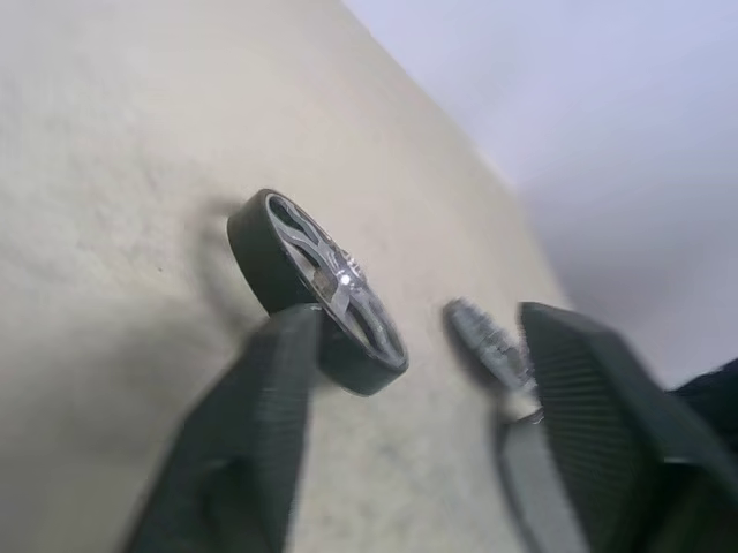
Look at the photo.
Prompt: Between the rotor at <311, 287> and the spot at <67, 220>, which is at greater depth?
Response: The rotor at <311, 287> is farther.

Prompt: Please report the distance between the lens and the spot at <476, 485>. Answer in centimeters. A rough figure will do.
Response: 19 cm.

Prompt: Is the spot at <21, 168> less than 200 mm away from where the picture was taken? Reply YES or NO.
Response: YES

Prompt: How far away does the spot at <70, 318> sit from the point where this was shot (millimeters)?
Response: 96 mm or so.

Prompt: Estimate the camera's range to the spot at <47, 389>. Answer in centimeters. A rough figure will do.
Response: I'd estimate 8 cm.

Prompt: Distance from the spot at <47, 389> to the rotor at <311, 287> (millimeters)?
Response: Estimated: 74 mm.

